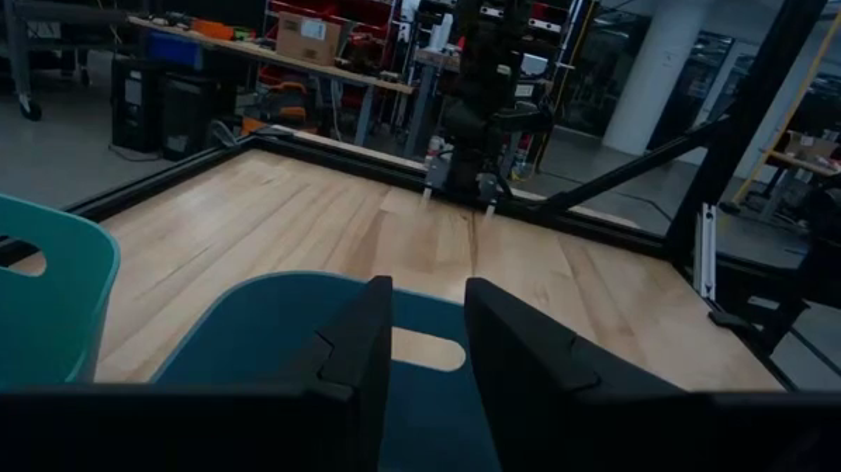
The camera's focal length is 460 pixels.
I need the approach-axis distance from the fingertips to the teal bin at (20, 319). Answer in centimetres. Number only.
12.0

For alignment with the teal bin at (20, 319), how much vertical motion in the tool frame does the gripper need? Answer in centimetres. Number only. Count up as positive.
-8.1

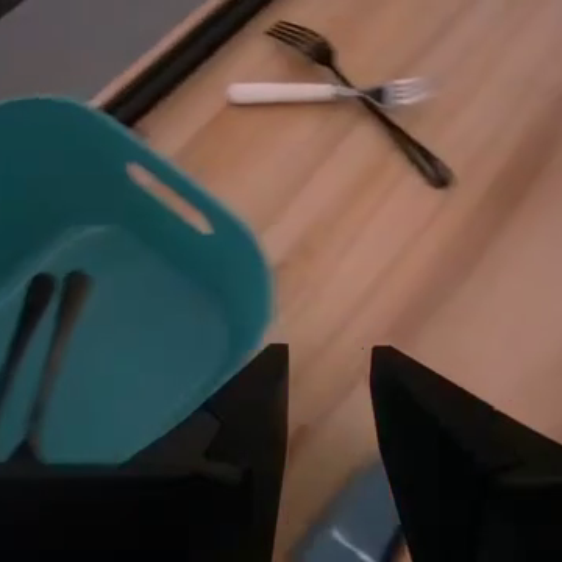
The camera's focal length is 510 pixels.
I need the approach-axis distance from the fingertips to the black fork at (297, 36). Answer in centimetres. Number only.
36.9

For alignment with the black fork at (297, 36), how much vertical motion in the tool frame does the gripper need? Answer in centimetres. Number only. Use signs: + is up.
+10.8

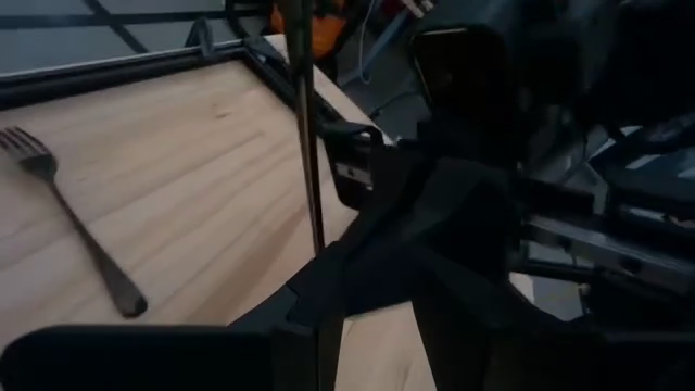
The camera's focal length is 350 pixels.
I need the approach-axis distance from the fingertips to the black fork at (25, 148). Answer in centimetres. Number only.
20.1

